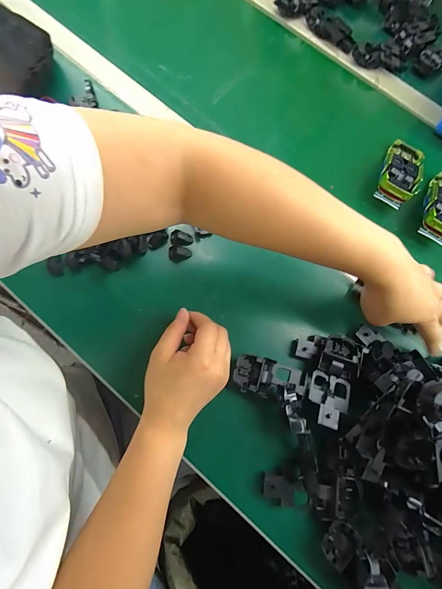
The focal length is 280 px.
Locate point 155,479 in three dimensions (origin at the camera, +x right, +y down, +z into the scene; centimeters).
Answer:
(-6.2, 17.7, 26.5)

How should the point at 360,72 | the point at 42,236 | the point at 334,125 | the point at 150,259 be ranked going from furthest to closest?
the point at 334,125
the point at 360,72
the point at 150,259
the point at 42,236

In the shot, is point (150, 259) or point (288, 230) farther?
point (150, 259)

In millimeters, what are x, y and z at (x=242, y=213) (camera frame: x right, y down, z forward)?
(17, -66, 227)

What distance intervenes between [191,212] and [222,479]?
0.275 meters

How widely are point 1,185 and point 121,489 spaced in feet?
0.873

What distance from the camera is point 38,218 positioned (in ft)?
0.535

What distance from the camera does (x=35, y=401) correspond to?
251mm

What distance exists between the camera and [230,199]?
8.44 inches

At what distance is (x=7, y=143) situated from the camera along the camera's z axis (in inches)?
5.61

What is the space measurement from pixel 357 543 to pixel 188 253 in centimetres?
35.5

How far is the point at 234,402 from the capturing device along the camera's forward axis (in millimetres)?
323

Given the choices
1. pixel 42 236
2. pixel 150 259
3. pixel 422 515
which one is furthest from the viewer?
pixel 150 259

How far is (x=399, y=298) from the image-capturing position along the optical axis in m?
0.260

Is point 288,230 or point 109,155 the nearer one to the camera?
point 109,155

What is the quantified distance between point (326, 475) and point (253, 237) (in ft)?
0.871

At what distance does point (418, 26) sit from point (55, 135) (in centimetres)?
67.4

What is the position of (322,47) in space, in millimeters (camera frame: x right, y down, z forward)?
(182, -441, 496)

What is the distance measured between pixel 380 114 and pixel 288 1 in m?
0.489

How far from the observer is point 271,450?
308mm

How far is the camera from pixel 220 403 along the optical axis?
1.059ft

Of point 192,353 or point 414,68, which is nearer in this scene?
point 192,353

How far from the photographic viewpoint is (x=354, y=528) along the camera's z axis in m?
0.279
